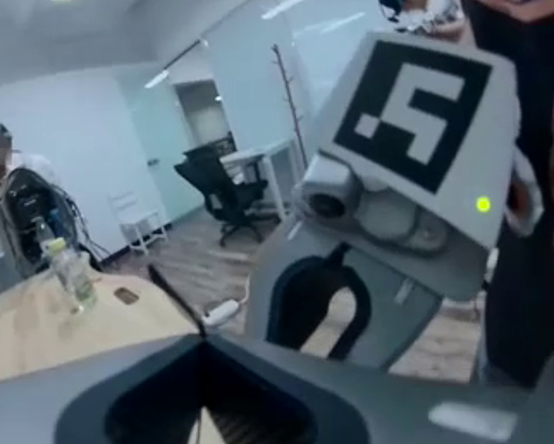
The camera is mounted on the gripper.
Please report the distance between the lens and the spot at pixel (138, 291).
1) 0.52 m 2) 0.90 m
1
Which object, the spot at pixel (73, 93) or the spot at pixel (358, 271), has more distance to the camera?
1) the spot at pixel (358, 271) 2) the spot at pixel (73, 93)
2
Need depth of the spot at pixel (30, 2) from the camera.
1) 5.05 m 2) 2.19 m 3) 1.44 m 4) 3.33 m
3
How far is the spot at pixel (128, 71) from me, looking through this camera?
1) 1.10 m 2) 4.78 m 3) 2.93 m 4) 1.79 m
3
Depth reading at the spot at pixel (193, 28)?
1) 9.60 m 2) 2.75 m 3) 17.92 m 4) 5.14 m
2
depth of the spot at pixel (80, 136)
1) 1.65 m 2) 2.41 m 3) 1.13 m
2
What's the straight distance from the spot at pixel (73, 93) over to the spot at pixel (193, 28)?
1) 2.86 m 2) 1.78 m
2
